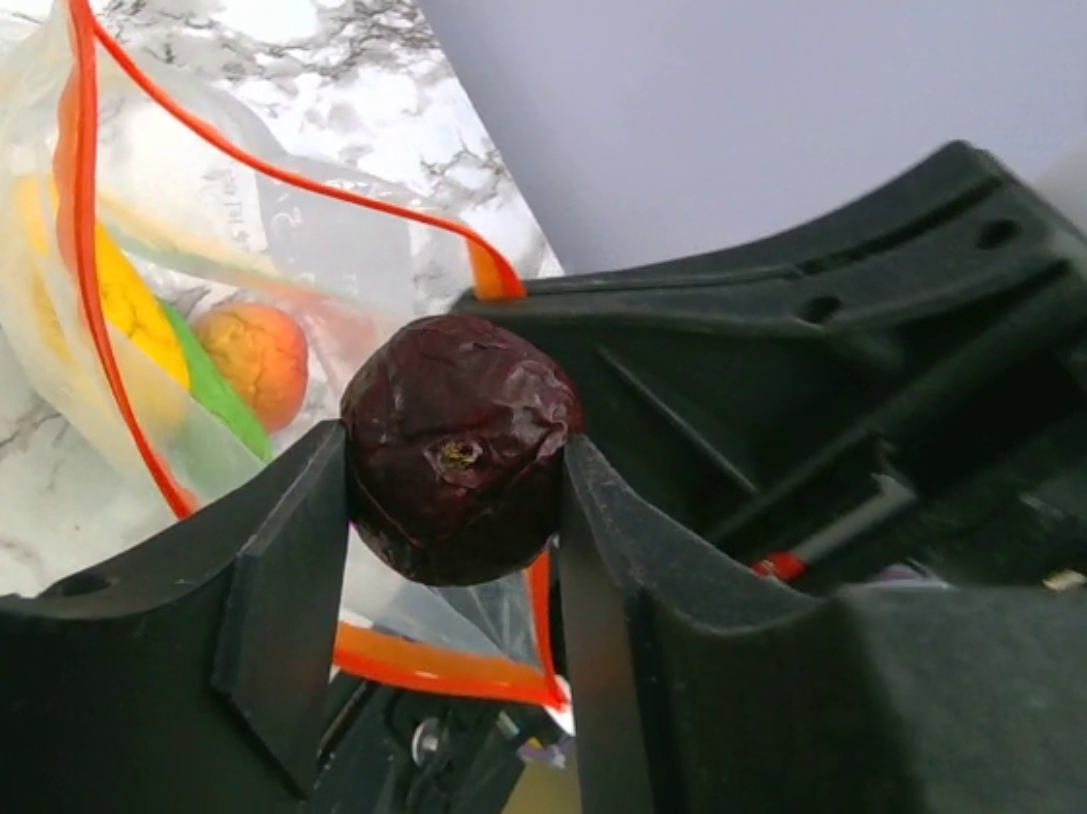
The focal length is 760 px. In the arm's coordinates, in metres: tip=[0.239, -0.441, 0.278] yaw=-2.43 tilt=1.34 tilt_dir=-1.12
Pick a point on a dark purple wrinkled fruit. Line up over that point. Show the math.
Dark purple wrinkled fruit: at (460, 446)
Going straight down, the gripper lands at: (18, 550)
Gap right in the picture ≈ -0.012 m, after correcting for the viewing angle (in raw pixels, the point is right of the landing spot)
Gap up in the picture ≈ -0.003 m
Picture right, in the arm's axes = (cos(yaw), sin(yaw)) = (cos(-2.43), sin(-2.43)) = (-0.757, -0.653)
Picture up, in the arm's axes = (-sin(yaw), cos(yaw)) = (0.653, -0.757)
Move = gap right · picture right + gap up · picture up = -0.012 · (-0.757, -0.653) + (-0.003) · (0.653, -0.757) = (0.007, 0.010) m
New position = tip + move = (0.239, -0.441) + (0.007, 0.010) = (0.246, -0.431) m
Length of the move = √(0.007² + 0.010²) = 0.012 m
Lined up before the move (within 0.02 m)? 0.012 < 0.02, so yes
